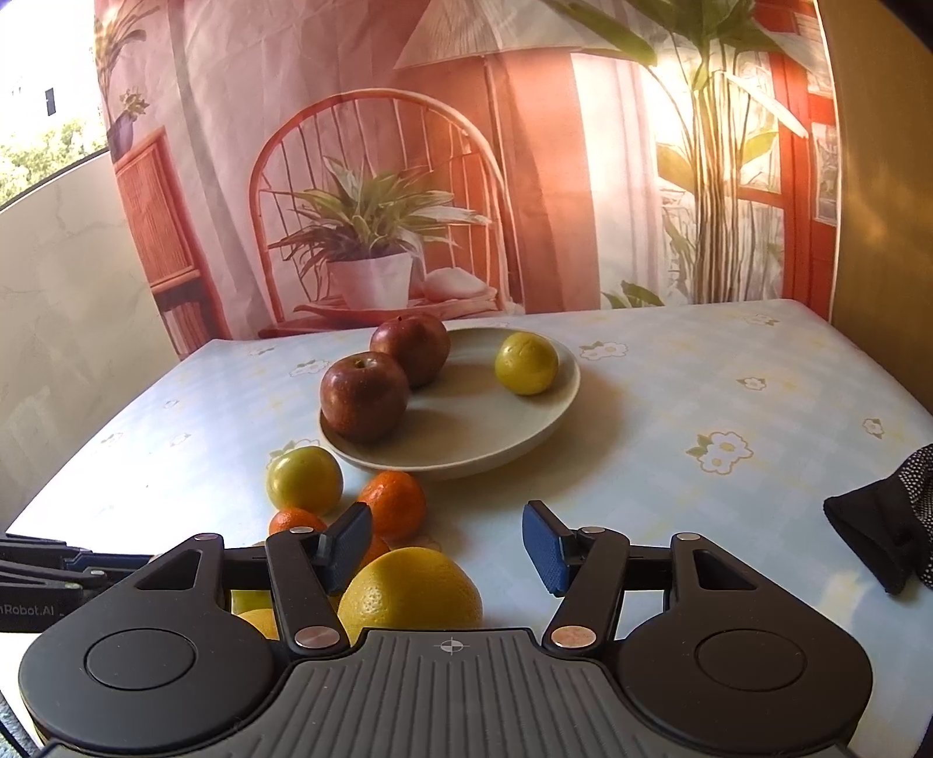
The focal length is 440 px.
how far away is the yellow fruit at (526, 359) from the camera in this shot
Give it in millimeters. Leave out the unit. 311
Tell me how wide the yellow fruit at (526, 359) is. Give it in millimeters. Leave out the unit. 46
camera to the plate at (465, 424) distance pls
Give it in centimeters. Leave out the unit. 31.8
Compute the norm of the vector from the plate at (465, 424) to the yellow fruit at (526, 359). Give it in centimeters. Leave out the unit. 6.5
